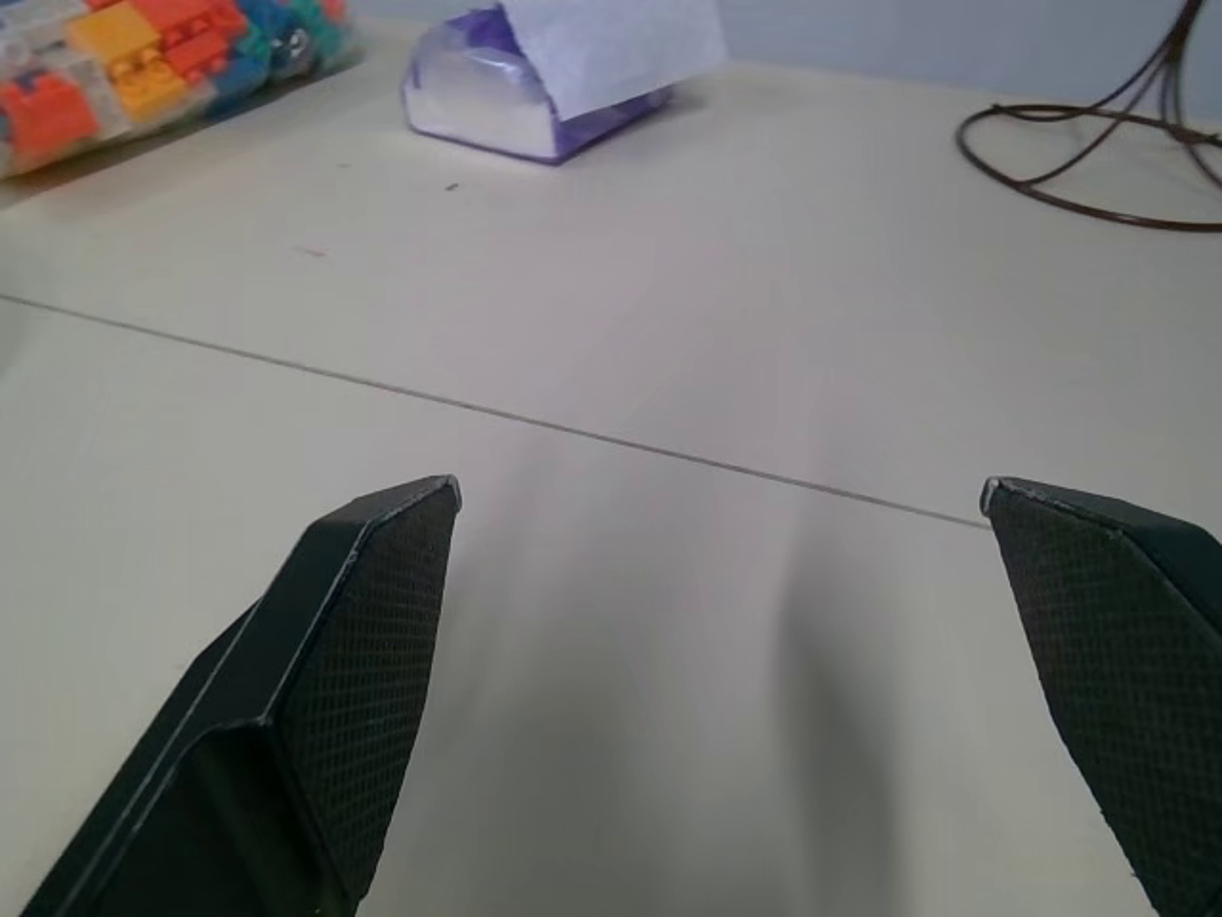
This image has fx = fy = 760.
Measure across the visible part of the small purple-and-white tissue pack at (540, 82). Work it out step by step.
Real size ≈ 14.5 cm
Endpoints: (403, 82), (678, 82)
Apparent size = 678 − 403 = 275 px
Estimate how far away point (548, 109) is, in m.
0.363
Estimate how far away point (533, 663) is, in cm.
15.3
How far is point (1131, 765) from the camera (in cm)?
7.2
